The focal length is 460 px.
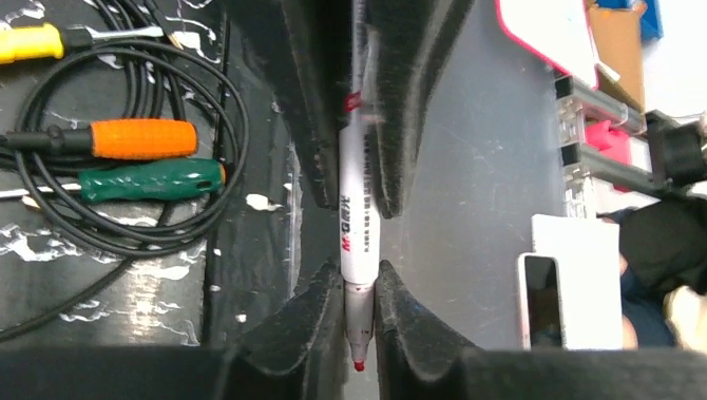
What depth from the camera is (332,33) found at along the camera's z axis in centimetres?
9.1

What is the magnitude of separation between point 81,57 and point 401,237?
299mm

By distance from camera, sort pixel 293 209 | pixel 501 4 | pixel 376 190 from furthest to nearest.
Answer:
pixel 501 4 → pixel 293 209 → pixel 376 190

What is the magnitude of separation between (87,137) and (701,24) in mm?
2387

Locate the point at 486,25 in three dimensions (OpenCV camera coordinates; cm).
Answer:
(18.1, -23.5, 61.5)

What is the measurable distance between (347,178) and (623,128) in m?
0.853

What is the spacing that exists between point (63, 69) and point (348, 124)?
268 millimetres

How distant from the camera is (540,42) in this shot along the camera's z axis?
0.647 meters

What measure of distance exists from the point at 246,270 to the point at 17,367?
32.5cm

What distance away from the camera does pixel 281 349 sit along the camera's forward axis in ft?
0.240

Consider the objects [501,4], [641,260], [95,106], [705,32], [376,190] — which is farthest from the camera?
[705,32]

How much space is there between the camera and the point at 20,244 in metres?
0.270

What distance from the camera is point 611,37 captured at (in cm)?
125.9

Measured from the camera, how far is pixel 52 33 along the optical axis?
10.99 inches

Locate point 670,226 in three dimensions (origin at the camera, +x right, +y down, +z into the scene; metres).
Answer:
(0.585, 0.049, 0.816)

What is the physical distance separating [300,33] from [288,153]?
1.045 ft

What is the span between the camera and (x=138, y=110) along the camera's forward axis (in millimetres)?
320

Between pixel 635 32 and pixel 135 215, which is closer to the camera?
pixel 135 215

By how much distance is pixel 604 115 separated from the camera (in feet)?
2.464

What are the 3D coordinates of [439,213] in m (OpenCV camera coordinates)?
(0.093, 0.015, 0.489)

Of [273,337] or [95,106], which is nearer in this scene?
[273,337]

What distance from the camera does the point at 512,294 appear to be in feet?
1.780
